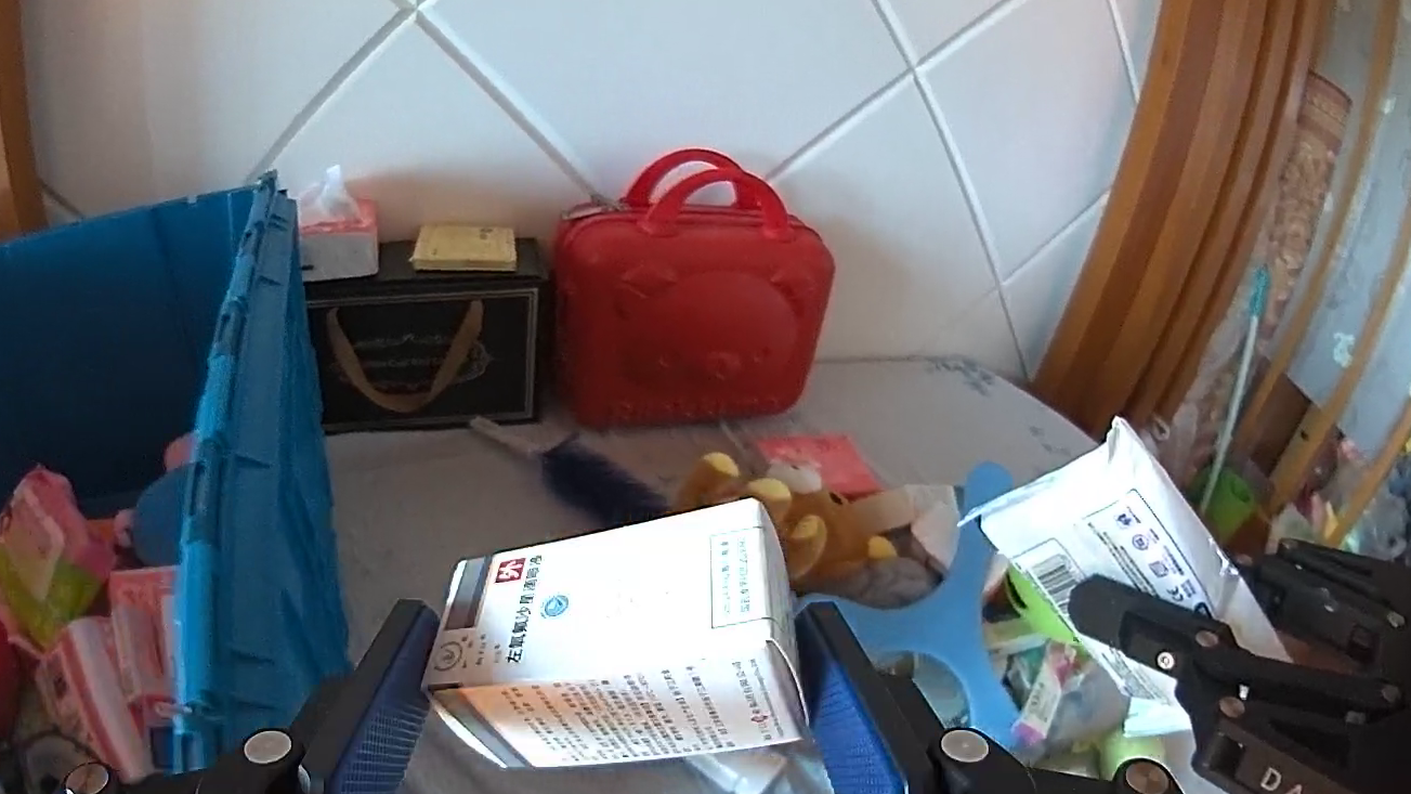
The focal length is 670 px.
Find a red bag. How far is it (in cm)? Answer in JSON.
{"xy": [688, 310], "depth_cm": 64.5}
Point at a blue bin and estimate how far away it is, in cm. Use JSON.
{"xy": [68, 349], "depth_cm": 46.6}
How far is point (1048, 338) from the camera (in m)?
1.070
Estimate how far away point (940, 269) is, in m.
0.909
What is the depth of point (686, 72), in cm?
65.2
